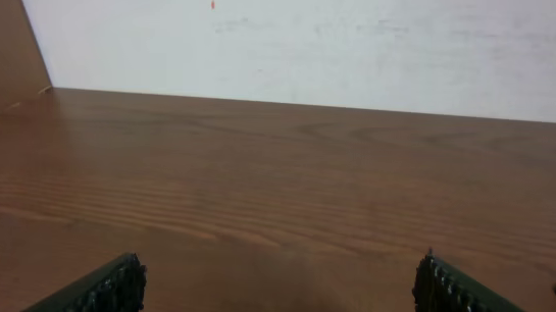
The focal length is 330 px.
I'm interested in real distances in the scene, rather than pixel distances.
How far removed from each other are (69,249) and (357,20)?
1.615ft

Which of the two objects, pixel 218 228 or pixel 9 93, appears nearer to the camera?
pixel 218 228

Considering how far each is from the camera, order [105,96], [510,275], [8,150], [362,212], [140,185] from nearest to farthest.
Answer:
[510,275]
[362,212]
[140,185]
[8,150]
[105,96]

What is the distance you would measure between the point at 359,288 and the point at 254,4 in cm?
45.0

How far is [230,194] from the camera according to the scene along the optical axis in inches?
15.30

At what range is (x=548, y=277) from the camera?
0.956ft

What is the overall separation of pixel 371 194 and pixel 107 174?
1.073ft

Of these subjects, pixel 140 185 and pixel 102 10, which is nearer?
pixel 140 185

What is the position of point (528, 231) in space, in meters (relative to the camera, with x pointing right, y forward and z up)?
(0.264, 0.340, -0.080)

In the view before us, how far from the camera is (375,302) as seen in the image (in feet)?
0.886

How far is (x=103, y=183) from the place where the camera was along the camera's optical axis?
40.3cm

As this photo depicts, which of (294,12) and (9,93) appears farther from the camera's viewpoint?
(9,93)

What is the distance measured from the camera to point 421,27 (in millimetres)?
518

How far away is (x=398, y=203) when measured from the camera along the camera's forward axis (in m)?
0.378

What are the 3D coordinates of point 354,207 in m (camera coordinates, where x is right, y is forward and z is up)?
(0.086, 0.370, -0.058)

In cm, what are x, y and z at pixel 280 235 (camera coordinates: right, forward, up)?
(0.2, 33.3, -7.9)

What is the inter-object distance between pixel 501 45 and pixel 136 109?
61.6cm

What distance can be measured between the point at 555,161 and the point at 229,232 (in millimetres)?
466

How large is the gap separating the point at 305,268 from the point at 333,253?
3.3 centimetres

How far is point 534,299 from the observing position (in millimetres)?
272

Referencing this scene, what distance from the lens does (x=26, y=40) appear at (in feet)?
1.979

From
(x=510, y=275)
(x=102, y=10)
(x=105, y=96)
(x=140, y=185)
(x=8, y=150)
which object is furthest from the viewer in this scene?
(x=105, y=96)

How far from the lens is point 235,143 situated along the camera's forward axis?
49.1cm
